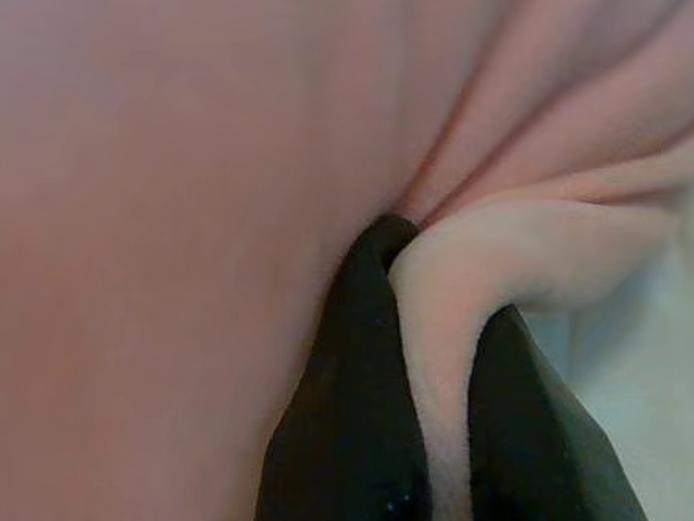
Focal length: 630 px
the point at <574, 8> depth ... 3.7in
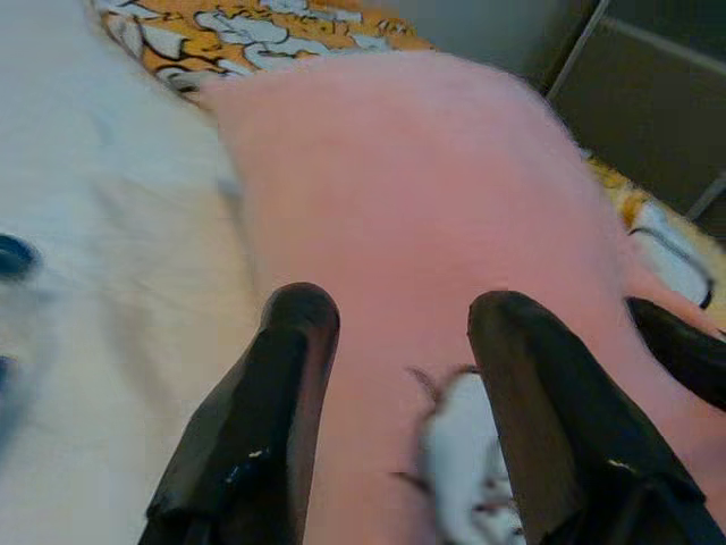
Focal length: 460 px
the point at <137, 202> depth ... 14.2in
